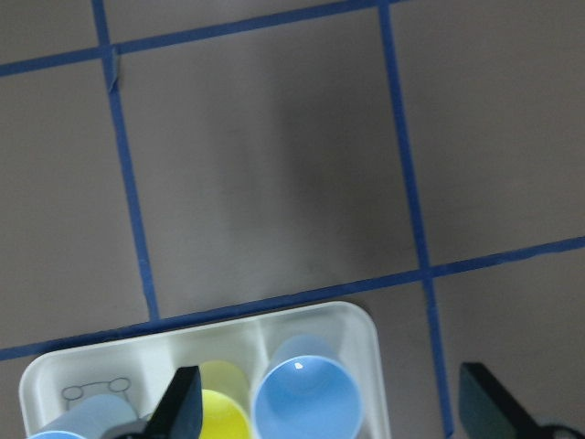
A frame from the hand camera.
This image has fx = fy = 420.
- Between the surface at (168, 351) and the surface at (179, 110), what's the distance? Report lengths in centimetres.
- about 22.4 cm
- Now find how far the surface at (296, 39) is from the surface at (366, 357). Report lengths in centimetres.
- about 30.5 cm
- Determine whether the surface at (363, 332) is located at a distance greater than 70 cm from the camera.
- nope
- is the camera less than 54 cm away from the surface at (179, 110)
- yep
